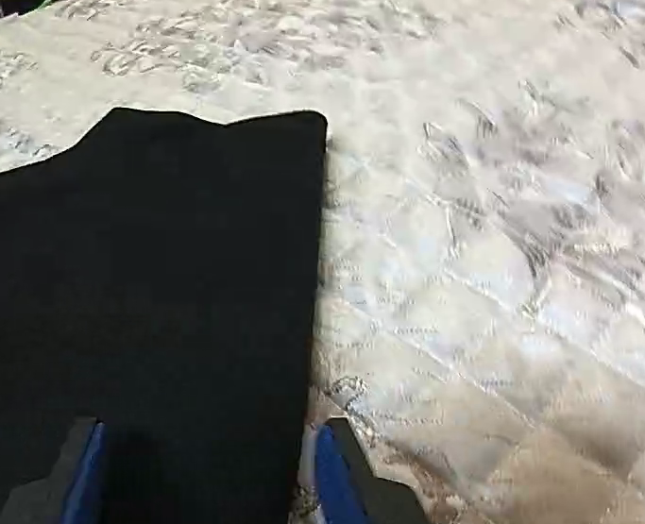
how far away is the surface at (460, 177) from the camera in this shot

Maybe 0.216 m.

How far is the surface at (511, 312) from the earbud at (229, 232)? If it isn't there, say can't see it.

can't see it

